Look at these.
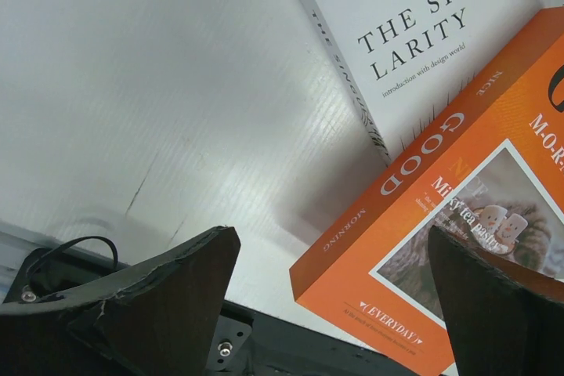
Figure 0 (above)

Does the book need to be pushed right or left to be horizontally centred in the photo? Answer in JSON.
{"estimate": "left"}
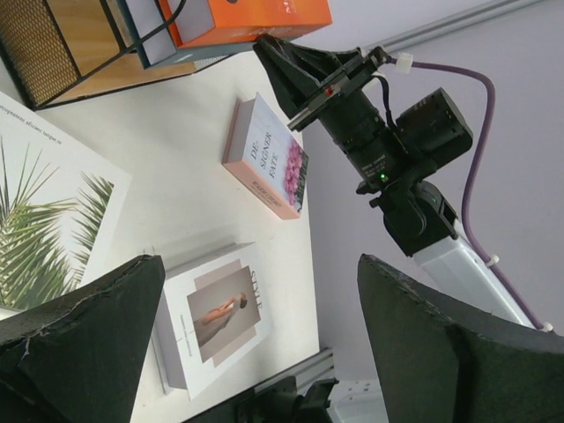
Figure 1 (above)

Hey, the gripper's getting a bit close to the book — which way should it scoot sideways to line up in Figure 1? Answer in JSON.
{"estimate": "left"}
